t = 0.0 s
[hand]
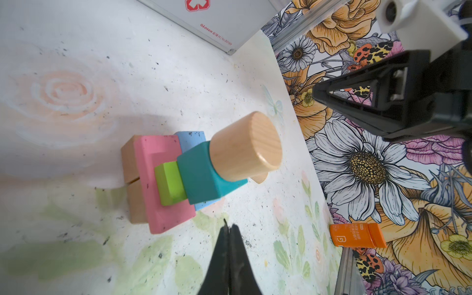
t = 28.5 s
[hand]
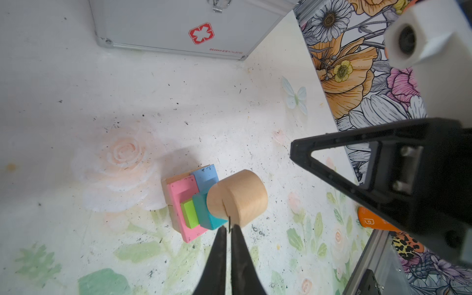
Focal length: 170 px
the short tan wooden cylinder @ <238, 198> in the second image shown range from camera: 112 mm
